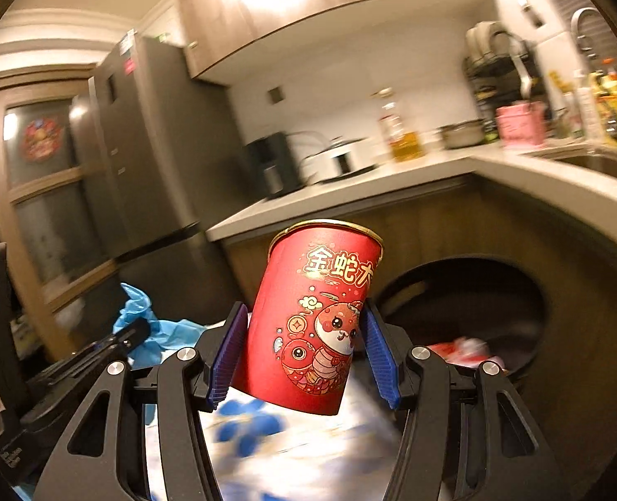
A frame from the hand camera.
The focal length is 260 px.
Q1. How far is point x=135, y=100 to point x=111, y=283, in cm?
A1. They're about 101.9 cm apart.

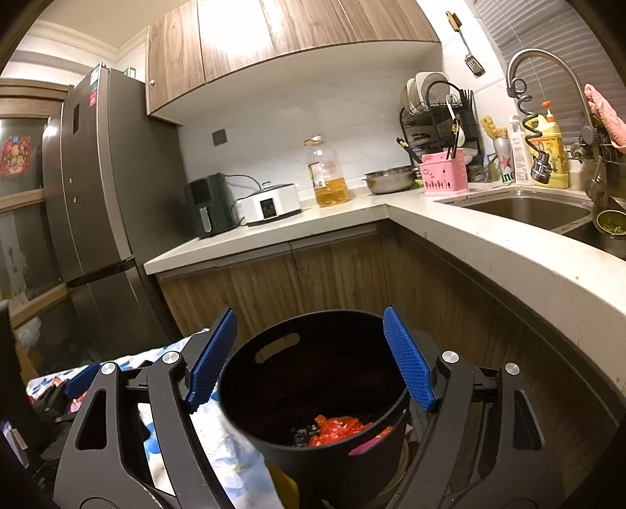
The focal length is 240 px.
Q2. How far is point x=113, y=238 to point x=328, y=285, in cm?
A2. They're about 84.0 cm apart.

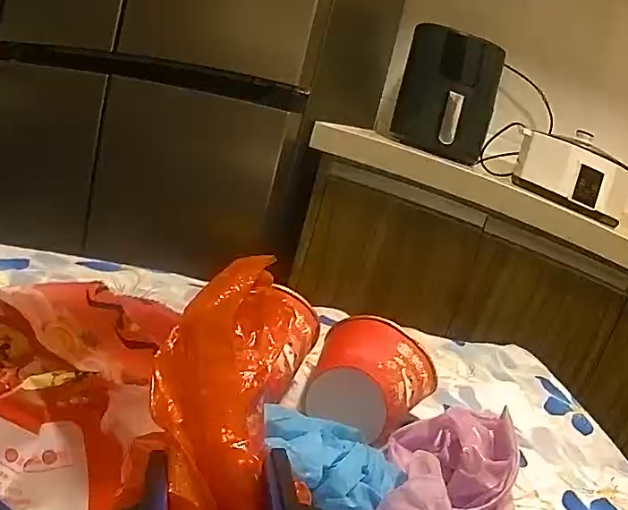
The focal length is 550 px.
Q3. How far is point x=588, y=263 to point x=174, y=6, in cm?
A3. They're about 82.6 cm apart.

